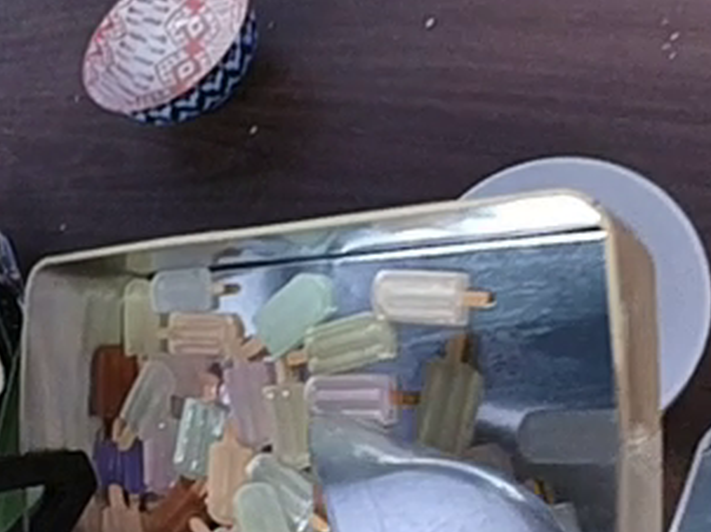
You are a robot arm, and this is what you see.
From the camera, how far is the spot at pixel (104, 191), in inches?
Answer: 19.6 inches
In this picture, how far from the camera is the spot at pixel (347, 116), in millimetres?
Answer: 451 millimetres
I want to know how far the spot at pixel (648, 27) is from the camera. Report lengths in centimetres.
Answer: 40.5 centimetres
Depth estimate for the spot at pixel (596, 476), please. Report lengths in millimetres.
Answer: 181 millimetres
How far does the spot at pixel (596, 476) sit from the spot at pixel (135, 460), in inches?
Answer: 6.4 inches
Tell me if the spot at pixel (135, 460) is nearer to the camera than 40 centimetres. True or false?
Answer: true
